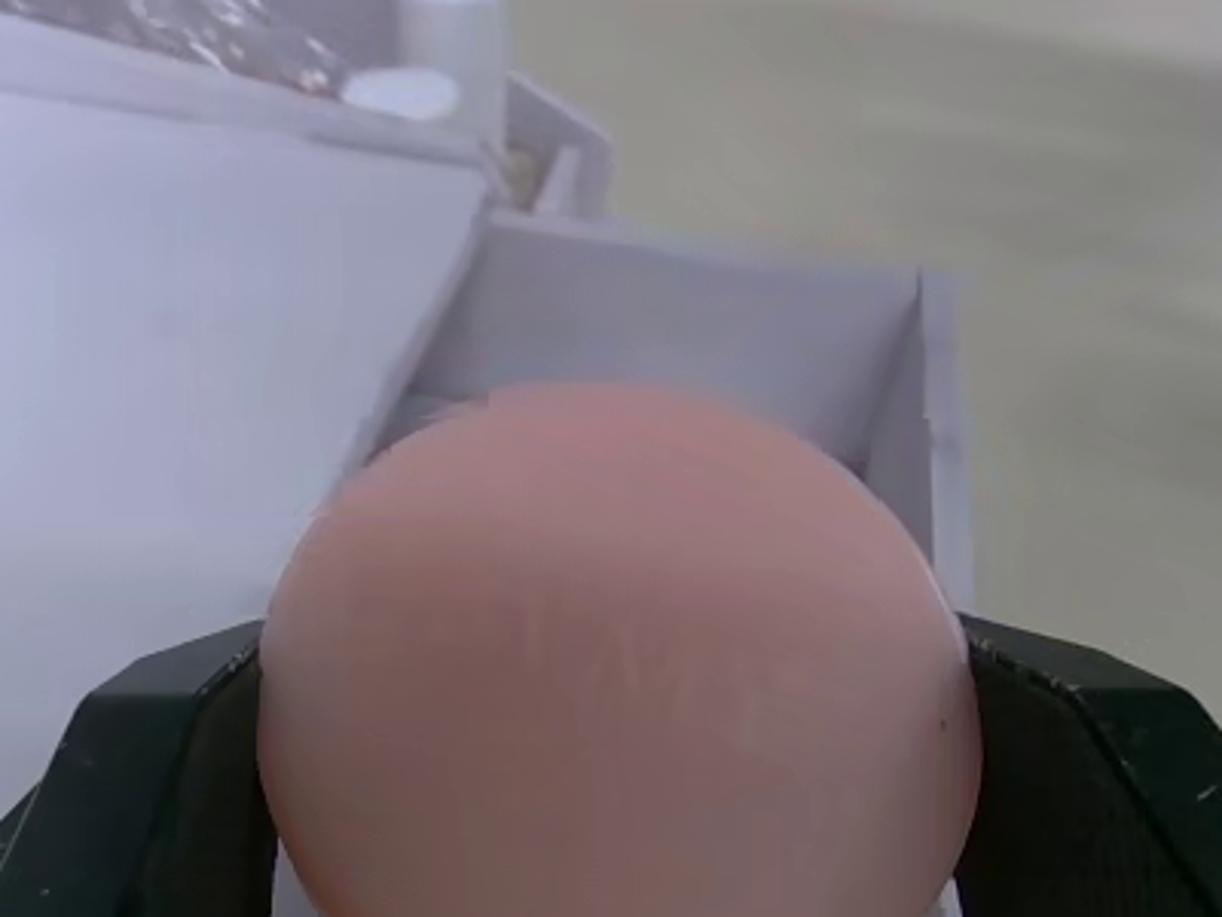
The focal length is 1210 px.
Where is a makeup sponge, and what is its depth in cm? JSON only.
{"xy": [621, 710], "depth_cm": 8.5}
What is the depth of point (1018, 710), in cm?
8.3
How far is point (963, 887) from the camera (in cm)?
9.4
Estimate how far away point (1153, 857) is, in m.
0.065
